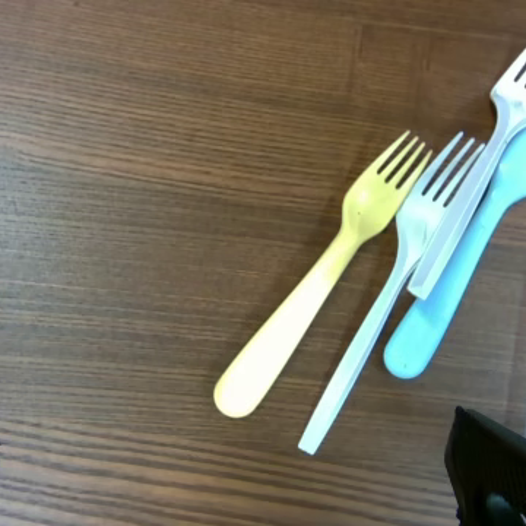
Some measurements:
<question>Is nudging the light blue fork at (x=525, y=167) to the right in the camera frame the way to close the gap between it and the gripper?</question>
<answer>no</answer>
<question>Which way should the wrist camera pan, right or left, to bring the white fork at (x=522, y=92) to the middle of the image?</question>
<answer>right</answer>
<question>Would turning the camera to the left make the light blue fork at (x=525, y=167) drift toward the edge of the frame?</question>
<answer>yes</answer>
